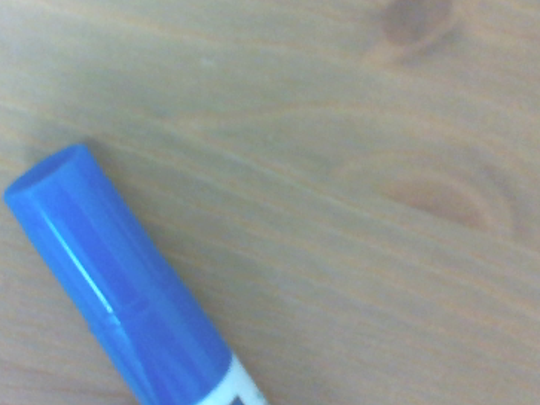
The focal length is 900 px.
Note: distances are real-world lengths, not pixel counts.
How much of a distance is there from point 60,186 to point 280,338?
1.92 inches

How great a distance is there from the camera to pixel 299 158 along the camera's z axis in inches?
5.64

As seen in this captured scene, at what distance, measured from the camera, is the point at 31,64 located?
13.0 cm

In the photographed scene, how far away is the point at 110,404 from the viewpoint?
14.8cm

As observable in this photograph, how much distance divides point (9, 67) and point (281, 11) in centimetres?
4.2

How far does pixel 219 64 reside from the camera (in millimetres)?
136

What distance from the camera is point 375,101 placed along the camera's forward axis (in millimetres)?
144

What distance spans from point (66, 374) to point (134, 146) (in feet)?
0.127

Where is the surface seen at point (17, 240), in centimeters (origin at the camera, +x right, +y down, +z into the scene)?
(-3.9, 0.6, 13.7)

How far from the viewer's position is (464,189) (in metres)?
0.151

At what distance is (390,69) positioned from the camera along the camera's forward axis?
14.3cm

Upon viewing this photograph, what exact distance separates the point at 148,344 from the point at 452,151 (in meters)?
0.059

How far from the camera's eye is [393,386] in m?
0.158

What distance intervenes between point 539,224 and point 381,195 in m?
0.028

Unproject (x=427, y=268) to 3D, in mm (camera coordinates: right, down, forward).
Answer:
(26, 11, 154)

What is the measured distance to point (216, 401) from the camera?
13.3cm

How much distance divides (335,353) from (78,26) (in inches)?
2.70

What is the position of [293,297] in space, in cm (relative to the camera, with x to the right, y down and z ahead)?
(0.4, 1.5, 15.0)
